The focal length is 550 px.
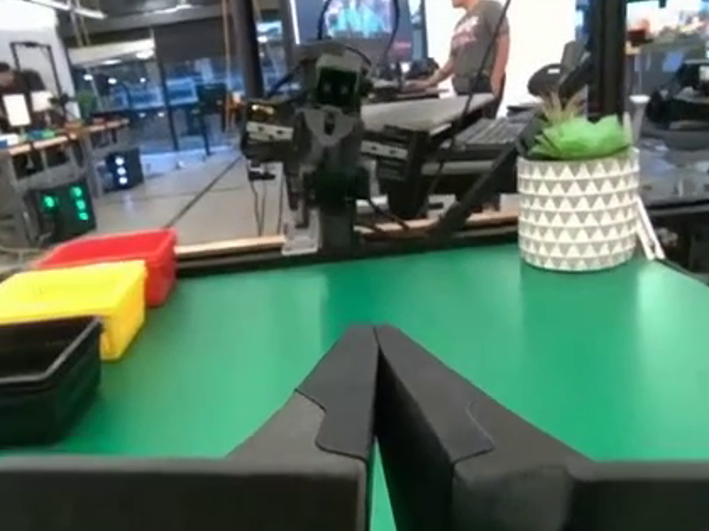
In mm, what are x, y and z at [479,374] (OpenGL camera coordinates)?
(101, -89, -454)

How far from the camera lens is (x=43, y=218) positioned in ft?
15.15

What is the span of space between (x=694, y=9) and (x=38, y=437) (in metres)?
5.57

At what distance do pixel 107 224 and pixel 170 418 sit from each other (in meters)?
4.69

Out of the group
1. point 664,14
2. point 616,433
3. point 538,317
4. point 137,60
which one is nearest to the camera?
point 616,433

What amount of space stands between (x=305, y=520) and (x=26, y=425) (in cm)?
44.5

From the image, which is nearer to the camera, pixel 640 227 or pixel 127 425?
pixel 127 425

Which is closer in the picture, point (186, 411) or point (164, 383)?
point (186, 411)

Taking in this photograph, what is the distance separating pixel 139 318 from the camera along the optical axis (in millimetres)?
594

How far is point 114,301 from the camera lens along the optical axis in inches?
19.97

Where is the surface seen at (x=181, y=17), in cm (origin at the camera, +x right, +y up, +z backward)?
(-168.5, 241.2, -518.7)

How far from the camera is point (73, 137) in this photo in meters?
4.94

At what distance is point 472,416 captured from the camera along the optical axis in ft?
0.23

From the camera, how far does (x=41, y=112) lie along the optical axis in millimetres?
4871

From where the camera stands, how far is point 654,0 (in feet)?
15.14

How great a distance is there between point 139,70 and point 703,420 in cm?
577.6

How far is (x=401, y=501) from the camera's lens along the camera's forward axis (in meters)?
0.08

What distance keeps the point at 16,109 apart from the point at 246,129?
5162mm

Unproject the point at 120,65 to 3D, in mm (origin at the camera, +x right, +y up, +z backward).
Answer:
(-2297, 1967, -5200)

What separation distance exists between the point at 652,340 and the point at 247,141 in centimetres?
42.6

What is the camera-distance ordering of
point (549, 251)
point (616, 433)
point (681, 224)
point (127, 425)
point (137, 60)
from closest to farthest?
point (616, 433) → point (127, 425) → point (549, 251) → point (681, 224) → point (137, 60)

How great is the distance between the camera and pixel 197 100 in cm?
540.5

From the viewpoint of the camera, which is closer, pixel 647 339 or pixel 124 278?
pixel 647 339
